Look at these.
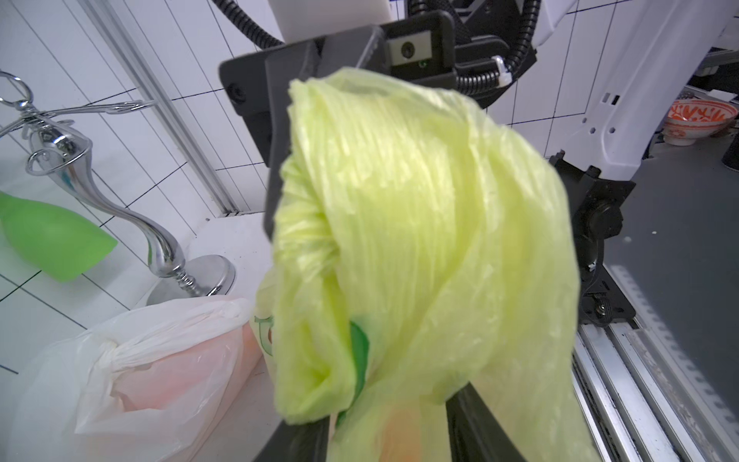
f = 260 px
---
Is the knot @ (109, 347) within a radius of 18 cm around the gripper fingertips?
No
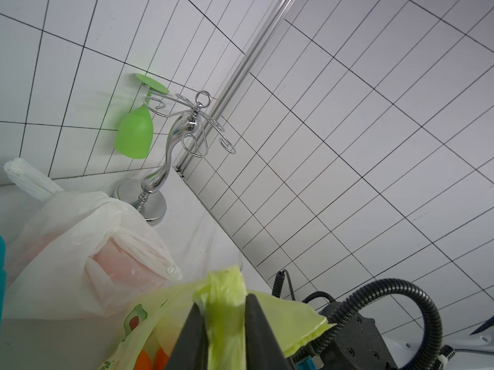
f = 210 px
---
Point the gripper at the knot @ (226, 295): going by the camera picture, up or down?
up
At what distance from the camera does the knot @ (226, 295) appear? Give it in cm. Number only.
8.4
